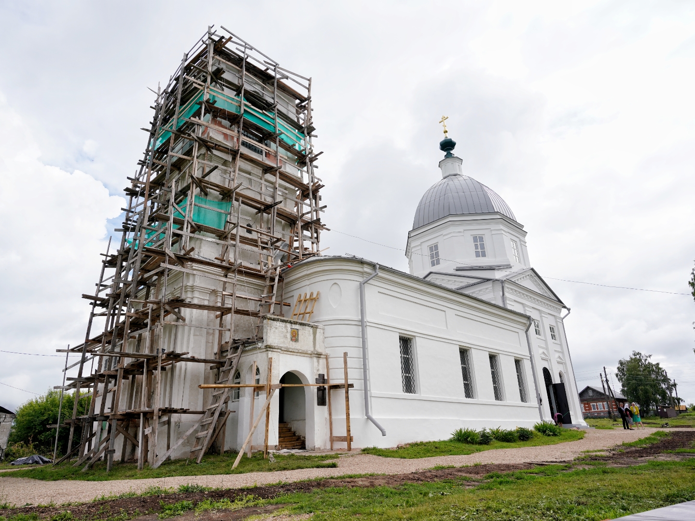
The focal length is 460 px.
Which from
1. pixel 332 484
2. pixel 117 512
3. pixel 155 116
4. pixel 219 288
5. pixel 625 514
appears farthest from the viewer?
pixel 155 116

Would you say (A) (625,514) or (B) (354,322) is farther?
(B) (354,322)

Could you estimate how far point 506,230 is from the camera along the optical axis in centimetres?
2950

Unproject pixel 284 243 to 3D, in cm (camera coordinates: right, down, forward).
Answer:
(-275, -75, 1979)

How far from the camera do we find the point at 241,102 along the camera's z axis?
19202 millimetres

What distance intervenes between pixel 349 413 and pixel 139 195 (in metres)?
12.9

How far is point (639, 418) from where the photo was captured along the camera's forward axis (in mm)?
28070

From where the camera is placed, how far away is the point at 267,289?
54.2ft

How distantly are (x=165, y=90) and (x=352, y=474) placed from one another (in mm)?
19429

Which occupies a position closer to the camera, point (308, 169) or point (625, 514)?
point (625, 514)

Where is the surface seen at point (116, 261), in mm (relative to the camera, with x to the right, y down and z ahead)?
(-9562, 29, 18511)

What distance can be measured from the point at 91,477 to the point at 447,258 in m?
22.8

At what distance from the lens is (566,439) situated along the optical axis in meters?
18.5

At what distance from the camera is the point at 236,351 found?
1472 centimetres

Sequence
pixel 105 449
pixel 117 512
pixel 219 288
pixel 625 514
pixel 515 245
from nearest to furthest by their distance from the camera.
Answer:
pixel 625 514 → pixel 117 512 → pixel 105 449 → pixel 219 288 → pixel 515 245

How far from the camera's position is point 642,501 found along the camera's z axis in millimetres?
5209

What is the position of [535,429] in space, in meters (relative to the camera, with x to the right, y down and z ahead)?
(8.09, 7.29, 20.02)

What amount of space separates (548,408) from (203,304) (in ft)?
65.2

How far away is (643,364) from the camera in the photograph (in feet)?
167

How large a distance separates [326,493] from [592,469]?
5061 mm

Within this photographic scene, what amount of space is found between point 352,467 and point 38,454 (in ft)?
79.4

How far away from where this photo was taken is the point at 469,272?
28.0m

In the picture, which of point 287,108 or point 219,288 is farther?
point 287,108
